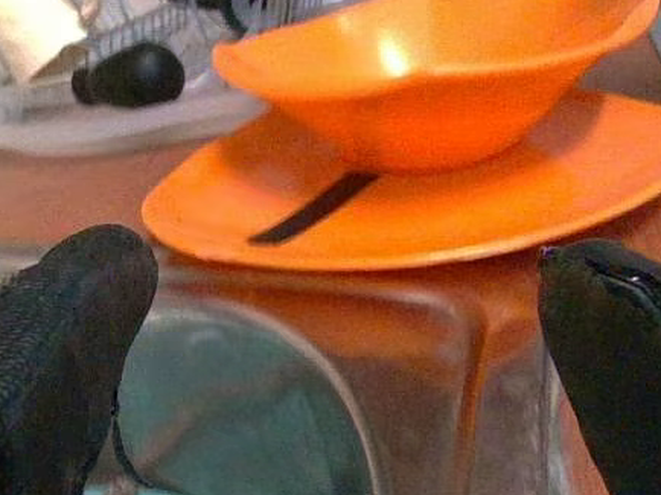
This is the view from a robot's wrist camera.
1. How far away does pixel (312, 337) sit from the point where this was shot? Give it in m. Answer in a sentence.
Pixel (312, 337) lies at roughly 0.211 m from the camera.
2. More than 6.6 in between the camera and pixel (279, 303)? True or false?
true
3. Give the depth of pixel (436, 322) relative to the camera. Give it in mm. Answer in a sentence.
The camera is separated from pixel (436, 322) by 204 mm.
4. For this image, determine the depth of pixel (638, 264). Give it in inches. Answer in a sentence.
Along the camera's viewing axis, pixel (638, 264) is 3.3 in out.
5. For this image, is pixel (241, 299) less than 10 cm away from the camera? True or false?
false
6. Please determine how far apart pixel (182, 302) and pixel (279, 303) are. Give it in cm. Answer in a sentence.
The distance of pixel (182, 302) from pixel (279, 303) is about 4.3 cm.
